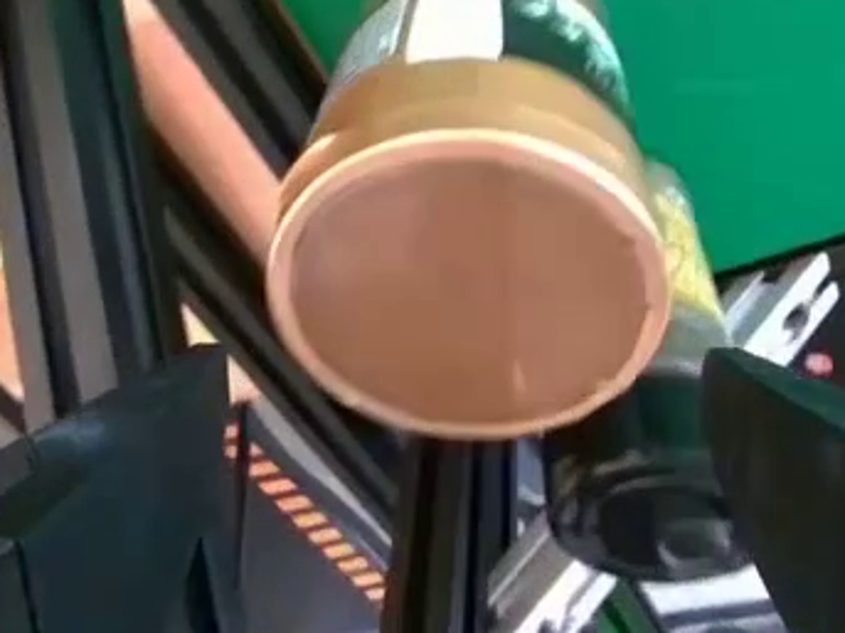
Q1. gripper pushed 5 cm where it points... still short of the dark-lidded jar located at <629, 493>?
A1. No.

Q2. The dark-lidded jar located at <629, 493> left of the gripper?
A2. No.

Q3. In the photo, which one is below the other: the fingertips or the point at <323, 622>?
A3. The point at <323, 622>.

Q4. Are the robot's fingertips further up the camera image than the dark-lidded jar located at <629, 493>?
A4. Yes.

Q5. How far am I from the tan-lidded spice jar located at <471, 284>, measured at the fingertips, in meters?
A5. Approximately 0.016 m.

